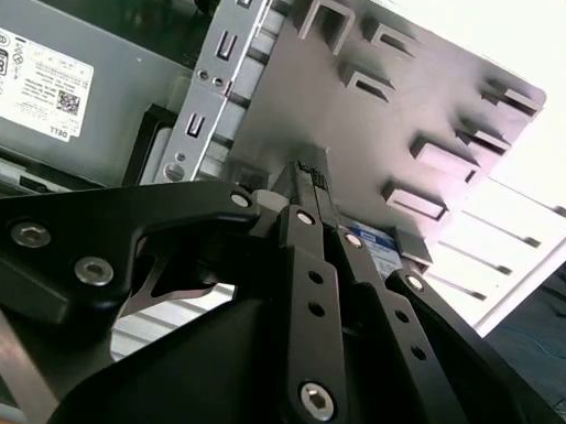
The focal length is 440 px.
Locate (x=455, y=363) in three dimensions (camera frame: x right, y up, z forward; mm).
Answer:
(40, -36, 103)

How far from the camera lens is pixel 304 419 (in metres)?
0.061

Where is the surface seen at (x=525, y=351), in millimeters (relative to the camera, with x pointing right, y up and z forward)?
(927, -535, 1676)

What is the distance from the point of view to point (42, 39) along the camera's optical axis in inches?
7.43

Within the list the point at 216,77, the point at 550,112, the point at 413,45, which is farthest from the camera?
the point at 550,112

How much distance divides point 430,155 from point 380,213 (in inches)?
2.78

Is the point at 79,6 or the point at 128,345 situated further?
the point at 128,345

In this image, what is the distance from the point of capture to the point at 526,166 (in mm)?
393

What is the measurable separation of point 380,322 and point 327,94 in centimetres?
28.6

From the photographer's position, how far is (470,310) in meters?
0.483

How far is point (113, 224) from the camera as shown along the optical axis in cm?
8.6

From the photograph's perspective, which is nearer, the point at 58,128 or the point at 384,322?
the point at 384,322

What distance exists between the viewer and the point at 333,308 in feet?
0.289

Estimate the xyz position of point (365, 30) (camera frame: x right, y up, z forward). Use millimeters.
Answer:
(61, 136, 327)

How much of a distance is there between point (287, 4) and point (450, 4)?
0.120 meters

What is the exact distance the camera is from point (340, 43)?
297mm

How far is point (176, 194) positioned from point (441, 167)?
317mm

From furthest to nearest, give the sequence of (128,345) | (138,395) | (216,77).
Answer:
(128,345) → (216,77) → (138,395)

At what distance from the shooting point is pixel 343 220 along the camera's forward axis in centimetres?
39.7

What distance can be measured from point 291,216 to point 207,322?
0.150ft

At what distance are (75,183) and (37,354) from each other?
170 mm

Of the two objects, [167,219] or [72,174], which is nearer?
[167,219]

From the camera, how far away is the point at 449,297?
474mm
